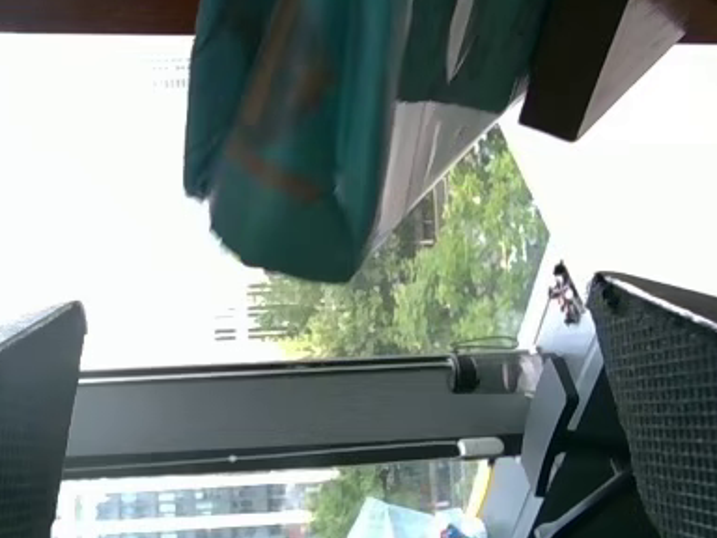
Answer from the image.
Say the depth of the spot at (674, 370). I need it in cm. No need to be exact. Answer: Roughly 9 centimetres.
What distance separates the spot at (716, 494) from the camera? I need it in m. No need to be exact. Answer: Roughly 0.08 metres.
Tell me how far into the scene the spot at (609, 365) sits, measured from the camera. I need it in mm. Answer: Roughly 105 millimetres.
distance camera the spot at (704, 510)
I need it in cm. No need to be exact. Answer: Roughly 8 centimetres.
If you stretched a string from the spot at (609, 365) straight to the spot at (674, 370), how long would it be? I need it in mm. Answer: Roughly 19 millimetres.
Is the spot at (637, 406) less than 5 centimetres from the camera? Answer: No.
